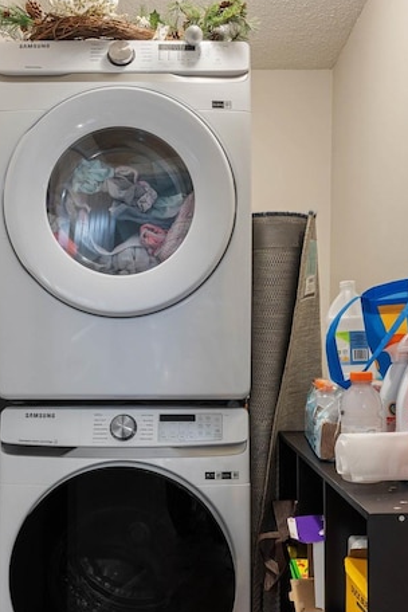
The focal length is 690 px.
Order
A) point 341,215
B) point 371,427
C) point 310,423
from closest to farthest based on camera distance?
point 371,427 < point 310,423 < point 341,215

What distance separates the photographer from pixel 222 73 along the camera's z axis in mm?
1774

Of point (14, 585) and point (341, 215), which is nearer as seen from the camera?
point (14, 585)

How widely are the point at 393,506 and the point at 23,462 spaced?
1036 millimetres

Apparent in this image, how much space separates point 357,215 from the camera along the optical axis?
2.61 meters

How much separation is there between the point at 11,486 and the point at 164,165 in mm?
897

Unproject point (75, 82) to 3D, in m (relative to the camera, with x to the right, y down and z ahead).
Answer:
(-0.32, -0.56, 1.77)

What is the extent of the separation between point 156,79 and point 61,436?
3.04 ft

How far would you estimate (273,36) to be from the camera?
2.81 metres

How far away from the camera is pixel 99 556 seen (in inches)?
65.1

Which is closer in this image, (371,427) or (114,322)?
(371,427)

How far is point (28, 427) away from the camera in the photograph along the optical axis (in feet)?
5.60

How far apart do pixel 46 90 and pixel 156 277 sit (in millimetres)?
548

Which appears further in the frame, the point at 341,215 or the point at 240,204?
the point at 341,215

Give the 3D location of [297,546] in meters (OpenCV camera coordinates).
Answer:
(0.23, 0.59, 1.64)

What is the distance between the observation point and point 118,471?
167 centimetres

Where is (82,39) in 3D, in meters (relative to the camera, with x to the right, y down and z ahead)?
(-0.31, -0.67, 1.81)

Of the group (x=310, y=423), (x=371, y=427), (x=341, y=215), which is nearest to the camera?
(x=371, y=427)

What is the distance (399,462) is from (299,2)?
1929 millimetres

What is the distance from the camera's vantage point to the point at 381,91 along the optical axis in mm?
2301

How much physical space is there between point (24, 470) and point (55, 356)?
0.30 meters

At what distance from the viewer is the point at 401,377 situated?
48.0 inches

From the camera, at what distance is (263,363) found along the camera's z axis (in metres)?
1.88
